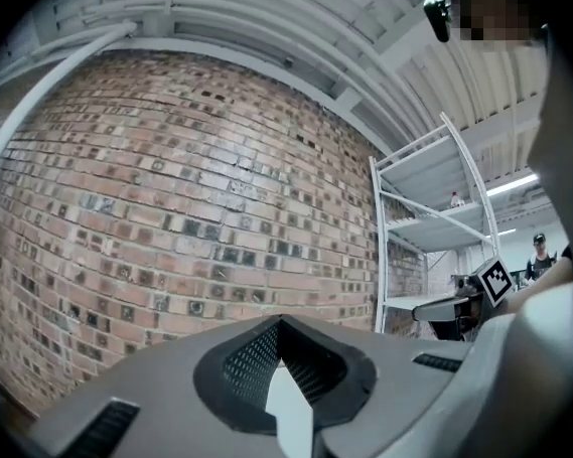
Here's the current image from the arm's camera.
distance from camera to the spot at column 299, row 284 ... 575 millimeters.
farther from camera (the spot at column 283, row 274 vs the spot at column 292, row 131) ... The spot at column 292, row 131.
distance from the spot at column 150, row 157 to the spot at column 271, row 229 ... 536 millimeters.
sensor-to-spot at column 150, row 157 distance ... 415 millimeters.
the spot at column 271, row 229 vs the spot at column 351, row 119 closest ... The spot at column 271, row 229.
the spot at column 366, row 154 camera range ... 1123 millimeters.
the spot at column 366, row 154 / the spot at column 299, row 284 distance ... 1175 millimeters.
